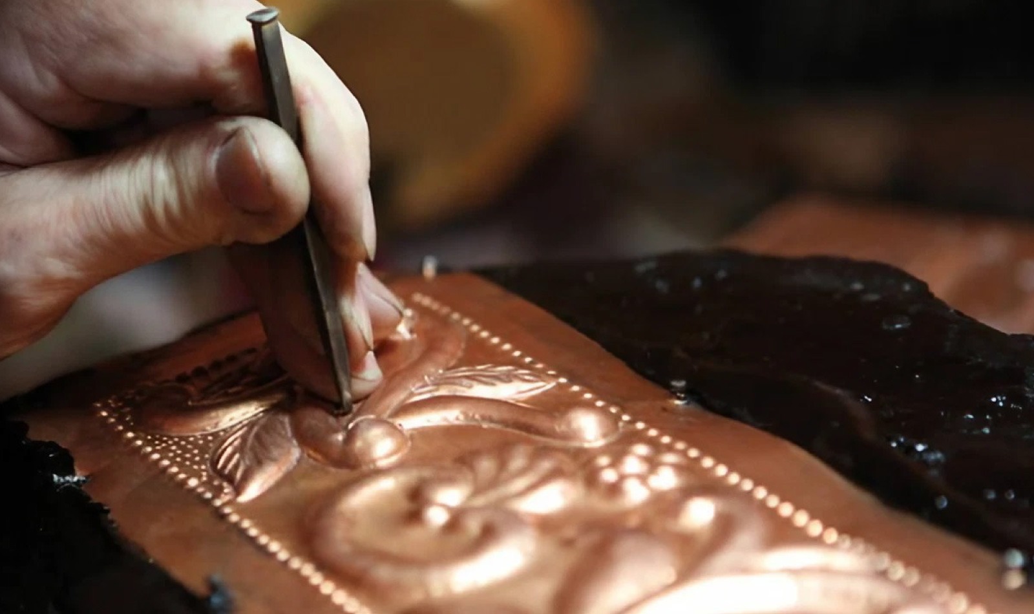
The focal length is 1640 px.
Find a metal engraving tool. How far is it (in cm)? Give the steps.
Position in the image: (310, 224)
Endpoints: (261, 10), (348, 413)
Span in the image = √((348 - 261)² + (413 - 10)²) = 412 px
Actual span ≈ 9.3 cm
Distance = focal length × actual span / span in the image = 1640 × 9.3 / 412 = 37.0 cm
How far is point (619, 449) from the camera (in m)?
0.37
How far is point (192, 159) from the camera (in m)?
0.36
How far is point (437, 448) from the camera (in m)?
0.38
